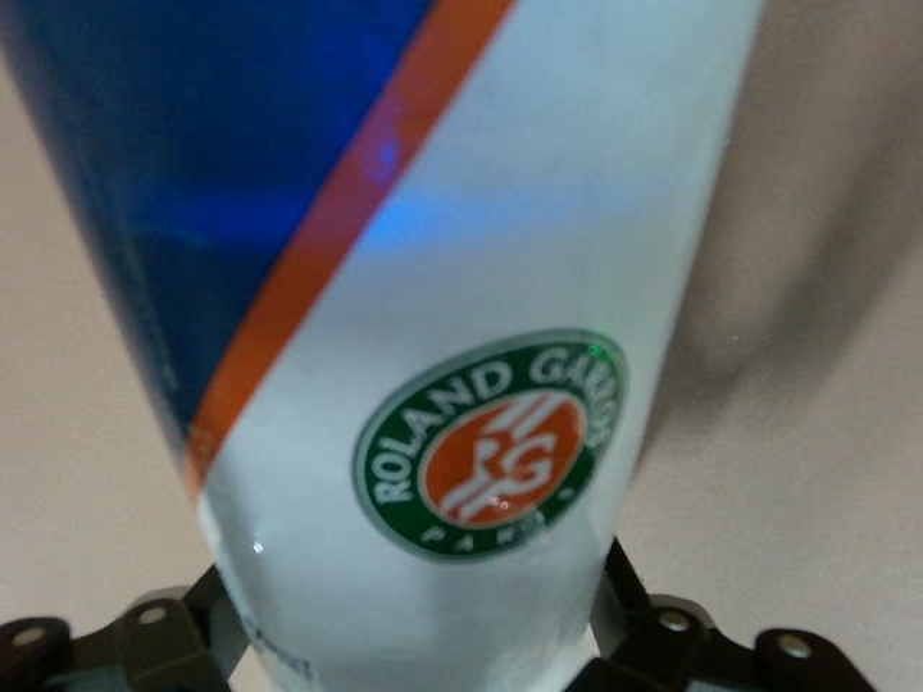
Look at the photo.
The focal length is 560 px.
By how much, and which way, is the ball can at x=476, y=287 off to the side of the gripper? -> Right: 1.2 cm.
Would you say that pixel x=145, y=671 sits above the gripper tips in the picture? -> No.
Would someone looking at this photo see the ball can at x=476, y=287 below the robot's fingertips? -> No.
